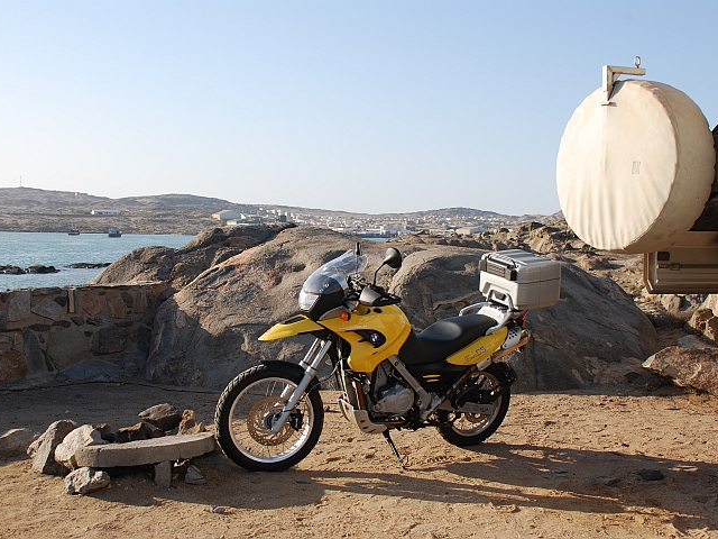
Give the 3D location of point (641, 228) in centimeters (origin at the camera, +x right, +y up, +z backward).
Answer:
(166, 24, -432)

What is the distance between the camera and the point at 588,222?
15.6 feet

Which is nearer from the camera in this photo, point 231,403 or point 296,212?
point 231,403

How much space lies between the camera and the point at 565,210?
497 cm

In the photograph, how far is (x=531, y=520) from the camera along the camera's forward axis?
4.12 meters

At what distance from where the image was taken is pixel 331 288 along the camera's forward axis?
4.93 metres

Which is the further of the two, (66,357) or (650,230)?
(66,357)

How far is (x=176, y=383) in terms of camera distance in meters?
8.04

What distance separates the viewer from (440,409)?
17.4 feet

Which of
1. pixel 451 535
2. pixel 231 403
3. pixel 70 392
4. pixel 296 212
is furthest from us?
pixel 296 212

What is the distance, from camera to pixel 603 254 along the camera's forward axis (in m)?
19.7

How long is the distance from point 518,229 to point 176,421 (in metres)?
23.6

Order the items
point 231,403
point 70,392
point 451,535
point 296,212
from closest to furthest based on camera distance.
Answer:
point 451,535 < point 231,403 < point 70,392 < point 296,212

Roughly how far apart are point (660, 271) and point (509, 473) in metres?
1.65

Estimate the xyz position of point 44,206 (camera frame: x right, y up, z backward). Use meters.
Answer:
(-34.00, 6.85, -78.80)

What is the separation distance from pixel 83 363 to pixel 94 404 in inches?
54.4

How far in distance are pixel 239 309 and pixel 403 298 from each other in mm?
1917

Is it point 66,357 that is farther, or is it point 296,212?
point 296,212

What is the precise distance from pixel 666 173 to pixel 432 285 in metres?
4.26

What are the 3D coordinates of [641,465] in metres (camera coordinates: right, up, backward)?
(1.94, -1.35, -5.07)

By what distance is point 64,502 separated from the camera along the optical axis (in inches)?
169

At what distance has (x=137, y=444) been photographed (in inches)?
184

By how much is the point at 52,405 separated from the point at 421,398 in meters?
4.01
